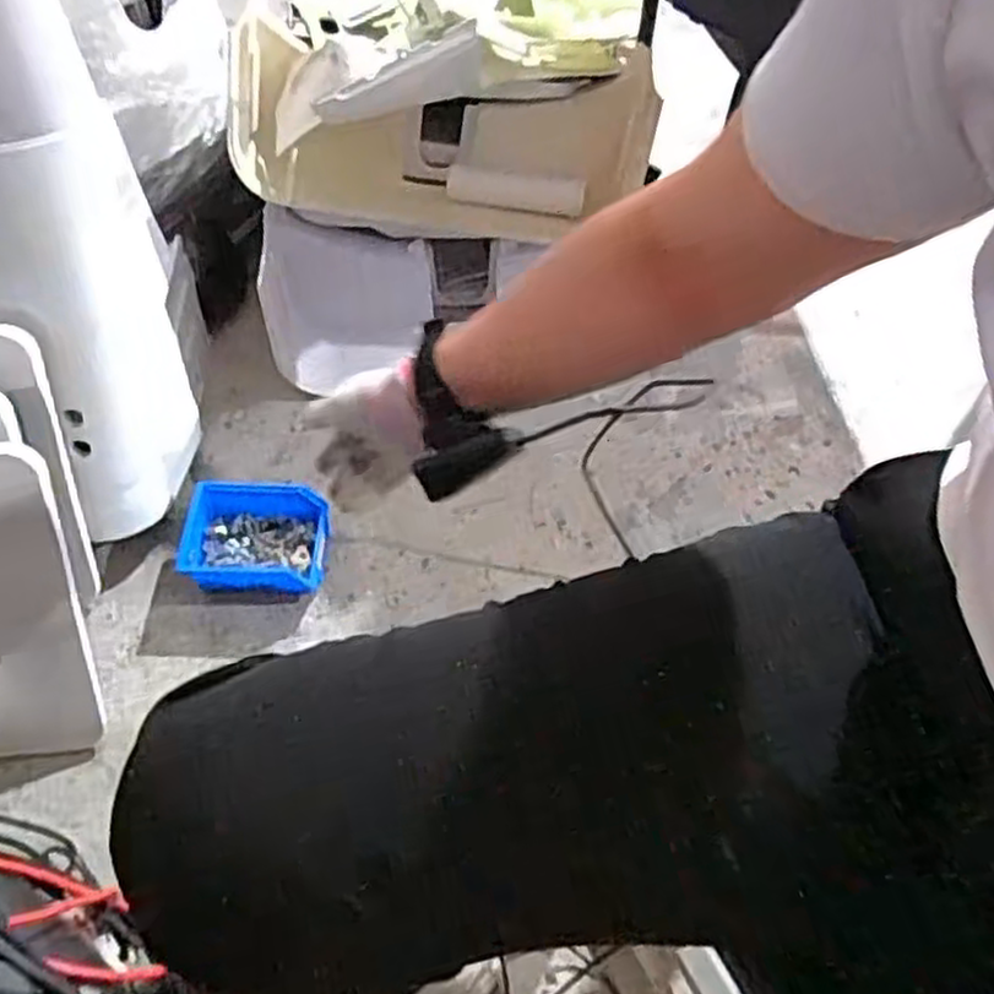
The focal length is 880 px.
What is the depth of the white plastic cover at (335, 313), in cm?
109.9
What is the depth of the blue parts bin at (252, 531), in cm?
94.6
